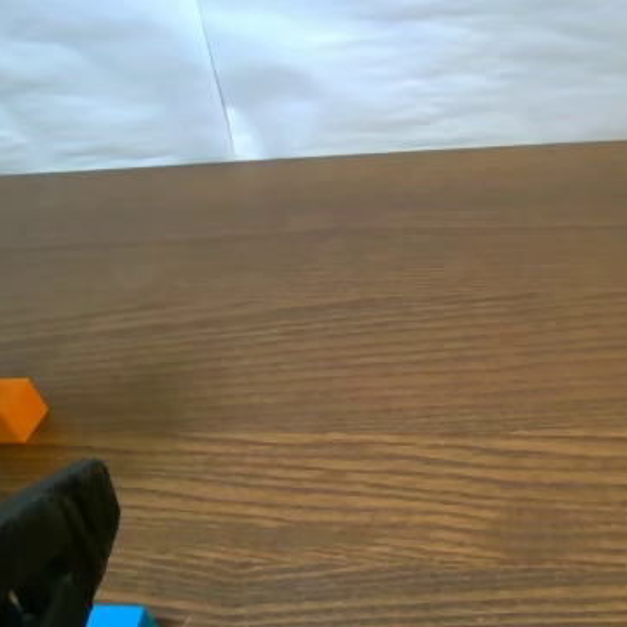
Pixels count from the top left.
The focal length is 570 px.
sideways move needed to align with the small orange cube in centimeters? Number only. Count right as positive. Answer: -21.2
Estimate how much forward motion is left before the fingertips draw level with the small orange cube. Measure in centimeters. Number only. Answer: 17.1
